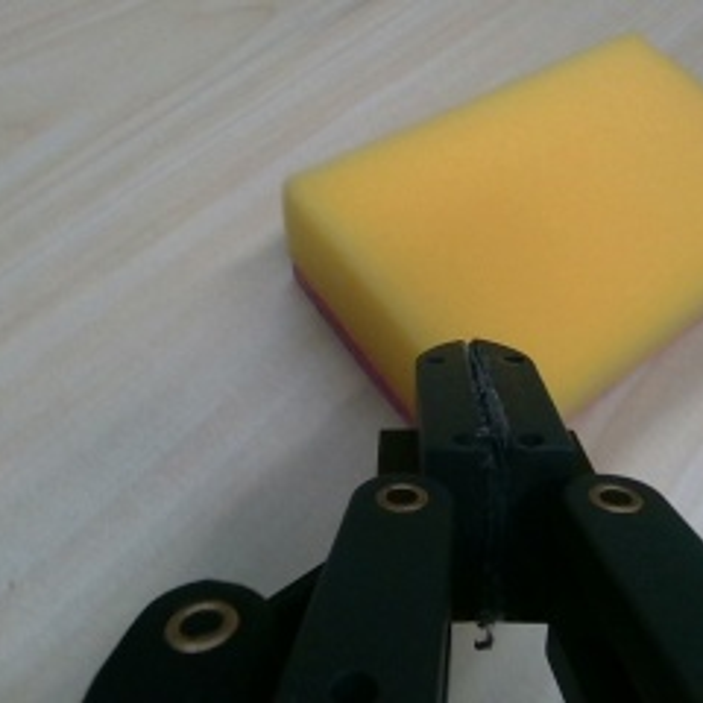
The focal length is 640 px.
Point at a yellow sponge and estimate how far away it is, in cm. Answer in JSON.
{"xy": [543, 227], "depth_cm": 11.8}
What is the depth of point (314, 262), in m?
0.137
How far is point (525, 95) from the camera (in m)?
0.150
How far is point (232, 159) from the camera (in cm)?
16.8
